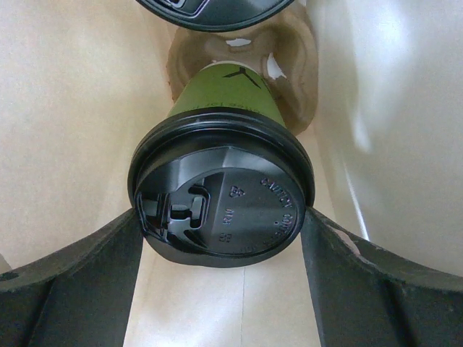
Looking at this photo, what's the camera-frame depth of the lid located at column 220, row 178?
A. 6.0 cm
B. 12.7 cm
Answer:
B
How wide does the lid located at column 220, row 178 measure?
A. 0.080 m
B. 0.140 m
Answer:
A
